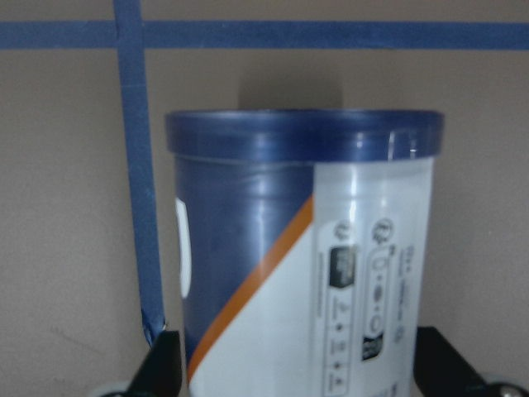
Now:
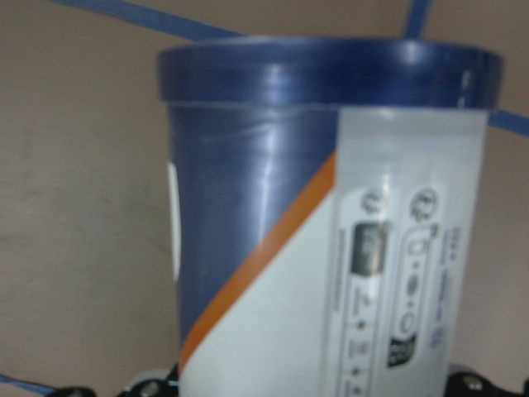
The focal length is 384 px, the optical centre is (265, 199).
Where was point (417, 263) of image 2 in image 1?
moved
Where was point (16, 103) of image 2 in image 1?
out of view
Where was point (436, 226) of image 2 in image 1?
moved
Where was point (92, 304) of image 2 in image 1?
out of view
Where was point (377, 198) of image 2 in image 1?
moved
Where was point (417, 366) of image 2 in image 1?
moved
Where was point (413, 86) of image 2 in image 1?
moved
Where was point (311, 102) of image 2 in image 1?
moved
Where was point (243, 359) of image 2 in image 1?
moved
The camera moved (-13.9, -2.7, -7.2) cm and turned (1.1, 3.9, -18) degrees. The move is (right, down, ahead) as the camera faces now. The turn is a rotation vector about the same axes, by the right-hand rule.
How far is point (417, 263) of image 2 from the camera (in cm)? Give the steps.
Match in image 1: it moved, so can't triangulate
Depth ≈ 11.3 cm
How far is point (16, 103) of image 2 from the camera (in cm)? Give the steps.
Match in image 1: out of view, so can't triangulate
Depth ≈ 21.2 cm
